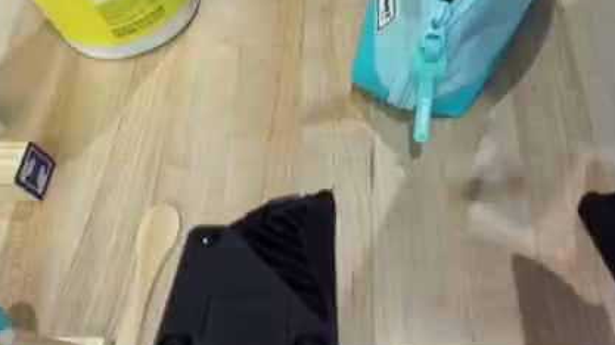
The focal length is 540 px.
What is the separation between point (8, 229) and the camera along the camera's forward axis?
34.7cm

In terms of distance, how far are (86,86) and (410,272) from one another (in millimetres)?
262

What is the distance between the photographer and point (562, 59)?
34.4 cm

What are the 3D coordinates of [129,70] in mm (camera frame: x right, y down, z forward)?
(-127, -74, 392)

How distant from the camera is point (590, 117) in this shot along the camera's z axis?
0.32m

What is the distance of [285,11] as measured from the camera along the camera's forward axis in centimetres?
39.7

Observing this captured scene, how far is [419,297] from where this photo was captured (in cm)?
29.0

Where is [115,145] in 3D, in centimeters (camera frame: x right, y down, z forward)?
(-12.7, -1.8, 36.4)

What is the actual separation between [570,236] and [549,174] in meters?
0.04

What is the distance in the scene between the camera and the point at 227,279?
16.0cm

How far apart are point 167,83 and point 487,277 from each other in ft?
0.81

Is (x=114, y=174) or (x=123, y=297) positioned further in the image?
(x=114, y=174)

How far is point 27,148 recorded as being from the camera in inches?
13.33

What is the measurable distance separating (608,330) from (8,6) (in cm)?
47.9

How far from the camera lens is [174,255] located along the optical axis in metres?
0.32

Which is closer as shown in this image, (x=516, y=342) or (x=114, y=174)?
(x=516, y=342)

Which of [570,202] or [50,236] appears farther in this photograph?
[50,236]
